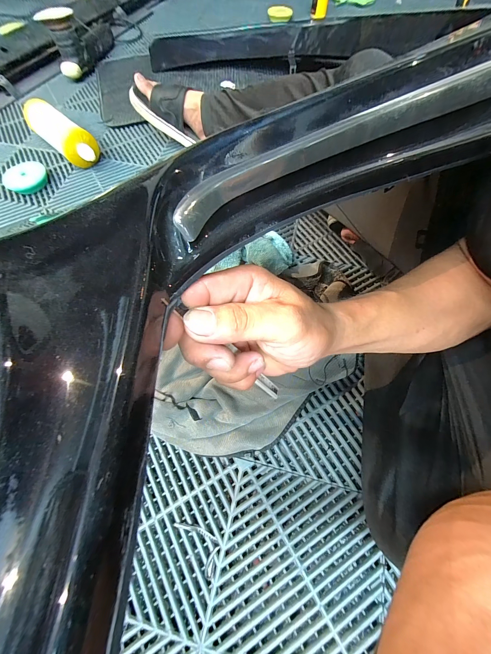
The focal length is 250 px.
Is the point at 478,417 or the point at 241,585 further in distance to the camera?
the point at 241,585

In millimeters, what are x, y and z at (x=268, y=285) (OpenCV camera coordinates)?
(15, -28, 166)

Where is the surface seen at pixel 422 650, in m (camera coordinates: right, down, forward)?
(0.080, 0.146, 0.114)

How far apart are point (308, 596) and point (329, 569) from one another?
0.038 meters

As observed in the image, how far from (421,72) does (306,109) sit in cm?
10.0

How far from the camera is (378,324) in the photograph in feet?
0.700

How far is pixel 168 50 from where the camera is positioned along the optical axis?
0.794m

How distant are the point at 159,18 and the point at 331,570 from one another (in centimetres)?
177.5

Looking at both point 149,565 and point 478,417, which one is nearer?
point 478,417

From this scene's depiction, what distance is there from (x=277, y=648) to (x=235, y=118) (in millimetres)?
857

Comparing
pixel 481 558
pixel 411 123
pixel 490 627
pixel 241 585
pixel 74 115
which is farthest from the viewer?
pixel 74 115

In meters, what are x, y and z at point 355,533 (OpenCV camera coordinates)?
(0.145, 0.272, 0.332)

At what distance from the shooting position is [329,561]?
12.53 inches

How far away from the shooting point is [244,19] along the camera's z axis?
109.6 cm

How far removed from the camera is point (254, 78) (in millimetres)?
836

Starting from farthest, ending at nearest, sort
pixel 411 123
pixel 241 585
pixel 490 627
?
pixel 241 585 > pixel 411 123 > pixel 490 627

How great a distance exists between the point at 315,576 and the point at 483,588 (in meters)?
0.249

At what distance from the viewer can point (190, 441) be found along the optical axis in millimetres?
359

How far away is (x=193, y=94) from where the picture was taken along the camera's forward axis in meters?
0.572

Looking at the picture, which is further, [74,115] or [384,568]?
[74,115]

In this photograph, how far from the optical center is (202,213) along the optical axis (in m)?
0.152

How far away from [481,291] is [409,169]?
0.151 metres

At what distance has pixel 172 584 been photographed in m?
0.314
